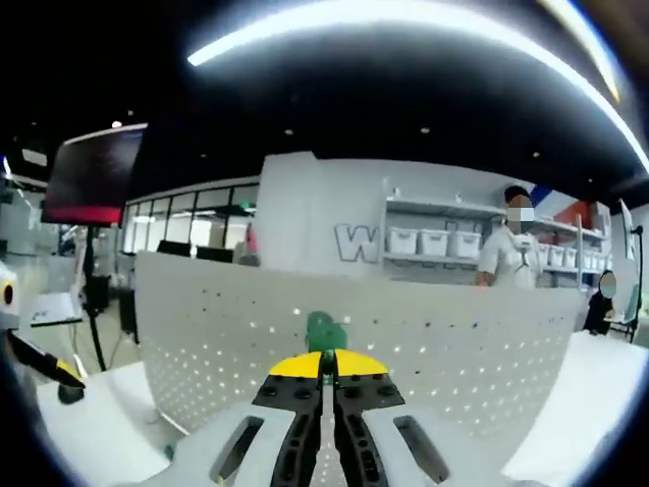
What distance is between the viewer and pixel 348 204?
2829 millimetres

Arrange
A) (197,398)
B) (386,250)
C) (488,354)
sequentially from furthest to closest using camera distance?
(386,250), (197,398), (488,354)

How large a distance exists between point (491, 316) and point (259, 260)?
2842 millimetres

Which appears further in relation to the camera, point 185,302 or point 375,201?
point 375,201

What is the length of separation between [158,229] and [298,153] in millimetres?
4105

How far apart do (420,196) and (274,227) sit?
1971 mm

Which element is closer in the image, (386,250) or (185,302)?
(185,302)

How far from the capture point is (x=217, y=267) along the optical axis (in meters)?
0.24

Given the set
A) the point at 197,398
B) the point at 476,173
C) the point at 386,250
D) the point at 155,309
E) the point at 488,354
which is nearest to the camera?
the point at 488,354

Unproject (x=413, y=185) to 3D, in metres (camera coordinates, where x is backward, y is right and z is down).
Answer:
(-2.624, 1.167, -0.770)

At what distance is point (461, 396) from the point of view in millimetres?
155

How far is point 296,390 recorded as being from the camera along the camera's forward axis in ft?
0.21

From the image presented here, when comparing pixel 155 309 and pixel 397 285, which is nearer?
pixel 397 285

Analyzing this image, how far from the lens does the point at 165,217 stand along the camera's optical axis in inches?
168.06

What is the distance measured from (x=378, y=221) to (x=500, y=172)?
2.09 m

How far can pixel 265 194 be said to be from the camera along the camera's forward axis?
2.92 metres

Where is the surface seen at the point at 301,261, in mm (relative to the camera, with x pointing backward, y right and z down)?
(-2753, -300, 228)

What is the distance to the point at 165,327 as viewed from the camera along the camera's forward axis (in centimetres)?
25.7

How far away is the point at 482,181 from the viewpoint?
7.691 ft

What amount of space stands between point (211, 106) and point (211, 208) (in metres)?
2.43

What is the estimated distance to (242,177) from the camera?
3.82m

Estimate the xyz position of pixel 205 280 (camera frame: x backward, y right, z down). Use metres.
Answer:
(-0.239, -0.150, 0.045)

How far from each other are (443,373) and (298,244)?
2643 millimetres
